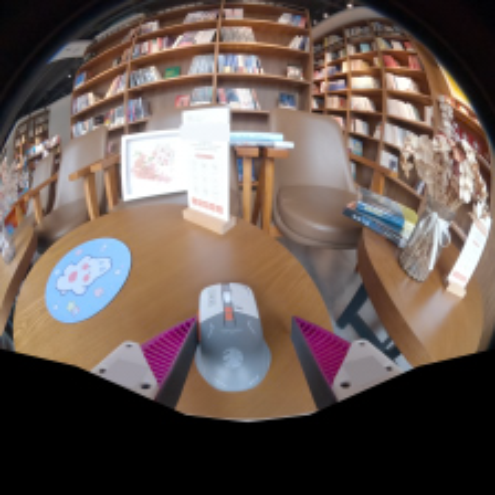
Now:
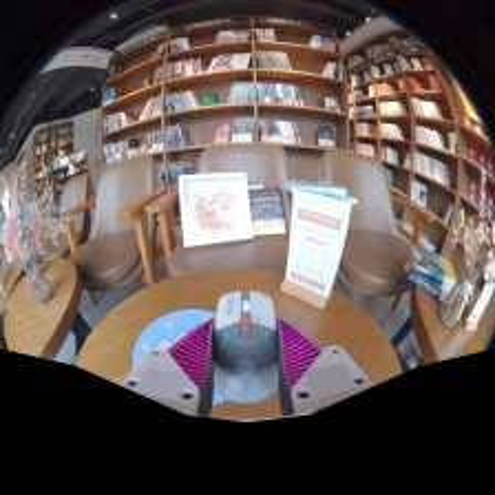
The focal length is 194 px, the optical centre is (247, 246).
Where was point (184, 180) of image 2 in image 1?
[126, 139]
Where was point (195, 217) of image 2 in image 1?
[135, 173]
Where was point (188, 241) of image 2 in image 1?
[128, 195]
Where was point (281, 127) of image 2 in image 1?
[240, 93]
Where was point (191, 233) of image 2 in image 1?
[130, 187]
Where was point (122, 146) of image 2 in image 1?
[88, 124]
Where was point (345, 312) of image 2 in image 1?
[250, 239]
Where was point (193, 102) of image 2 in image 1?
[155, 76]
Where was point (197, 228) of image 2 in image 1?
[137, 183]
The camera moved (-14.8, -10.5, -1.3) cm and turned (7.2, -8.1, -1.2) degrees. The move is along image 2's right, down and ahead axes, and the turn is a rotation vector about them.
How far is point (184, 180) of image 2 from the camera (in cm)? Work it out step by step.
Same point in image 1: (126, 139)
Lens distortion: too large to triangulate
Depth: about 71.9 cm
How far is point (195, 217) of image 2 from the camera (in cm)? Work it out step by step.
Same point in image 1: (135, 173)
Lens distortion: too large to triangulate
Depth: about 75.6 cm
